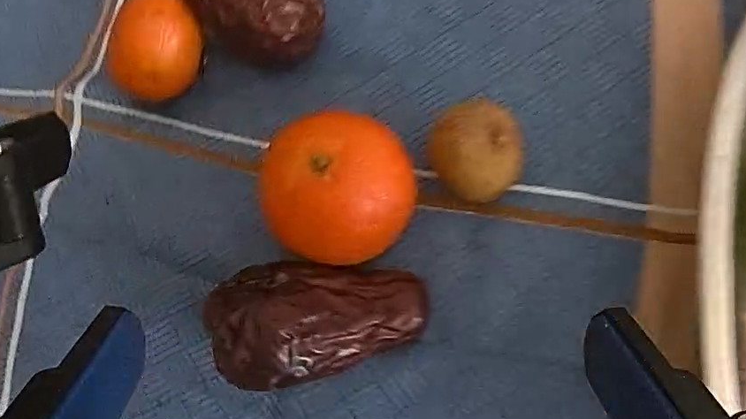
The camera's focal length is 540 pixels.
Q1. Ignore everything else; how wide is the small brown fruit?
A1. Roughly 2.5 centimetres.

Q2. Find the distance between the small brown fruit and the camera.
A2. Roughly 12.9 centimetres.

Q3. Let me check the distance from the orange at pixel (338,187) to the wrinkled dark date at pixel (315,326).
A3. Roughly 3.2 centimetres.

